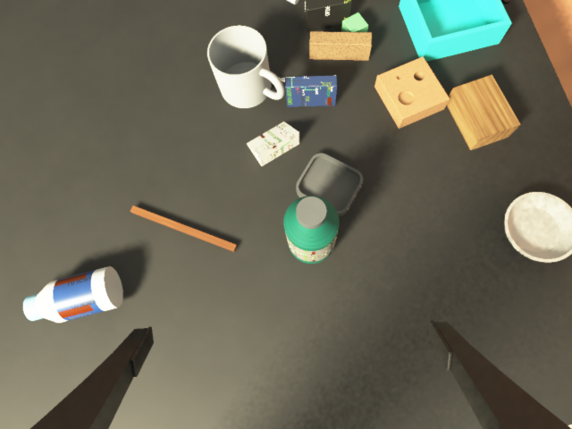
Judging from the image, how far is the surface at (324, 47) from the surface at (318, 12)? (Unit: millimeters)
53
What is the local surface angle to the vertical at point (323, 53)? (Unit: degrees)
0
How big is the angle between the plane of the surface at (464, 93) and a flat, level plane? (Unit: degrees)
0
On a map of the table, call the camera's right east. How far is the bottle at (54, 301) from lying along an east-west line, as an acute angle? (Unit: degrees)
14
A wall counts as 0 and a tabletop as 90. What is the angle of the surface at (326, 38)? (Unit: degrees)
89
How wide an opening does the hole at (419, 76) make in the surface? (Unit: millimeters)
14
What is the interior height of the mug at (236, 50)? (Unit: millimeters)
71
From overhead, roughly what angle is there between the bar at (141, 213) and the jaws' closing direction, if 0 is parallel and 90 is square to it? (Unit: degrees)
23
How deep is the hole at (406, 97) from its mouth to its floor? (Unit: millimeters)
6
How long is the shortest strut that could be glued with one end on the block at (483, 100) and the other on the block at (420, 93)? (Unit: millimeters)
6
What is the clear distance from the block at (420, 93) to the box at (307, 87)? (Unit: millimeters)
57
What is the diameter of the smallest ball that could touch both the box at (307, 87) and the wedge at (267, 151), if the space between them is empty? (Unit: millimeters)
23
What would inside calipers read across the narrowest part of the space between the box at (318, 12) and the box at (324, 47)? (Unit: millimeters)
27
